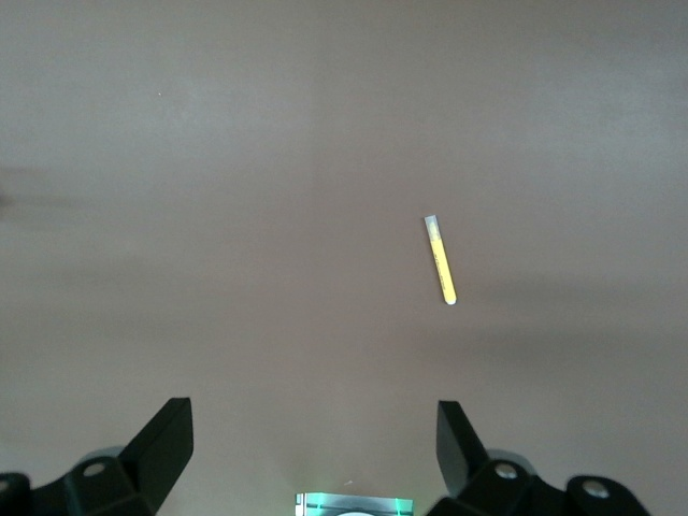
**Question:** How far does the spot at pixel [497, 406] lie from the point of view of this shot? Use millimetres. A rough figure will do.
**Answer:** 633

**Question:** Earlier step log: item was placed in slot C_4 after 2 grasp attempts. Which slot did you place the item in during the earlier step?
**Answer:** Slot C_4

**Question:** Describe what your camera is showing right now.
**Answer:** A yellow marker-like stick with a pale end lies on a plain greyish surface, with two black gripper fingers and part of a pale, green-tinted object at the bottom edge.

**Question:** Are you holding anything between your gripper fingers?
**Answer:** No, nothing is gripped.

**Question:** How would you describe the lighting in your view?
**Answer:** Dim and fairly even, with soft shadows.

